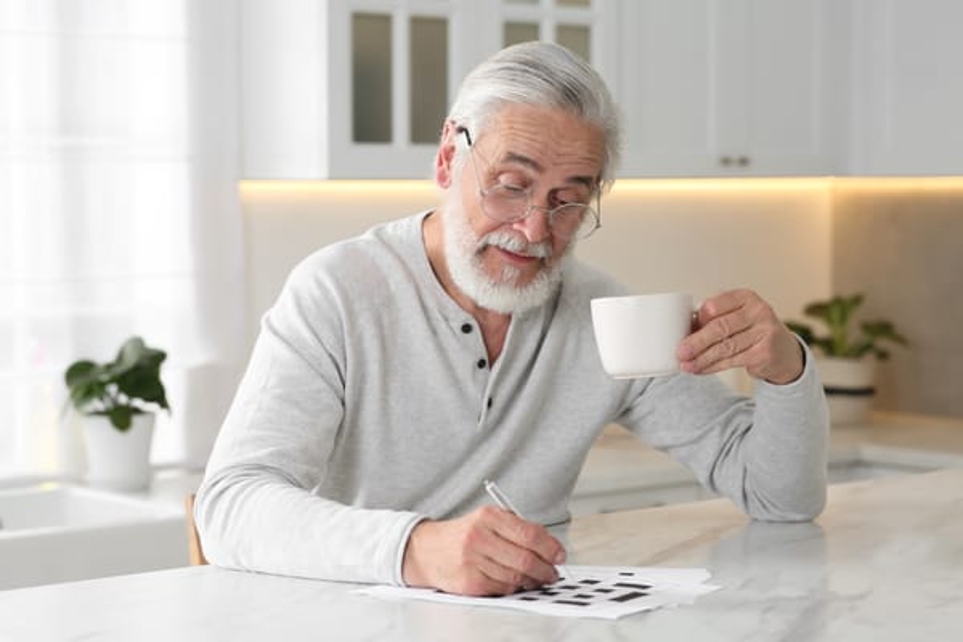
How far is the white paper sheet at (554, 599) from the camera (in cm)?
161.0
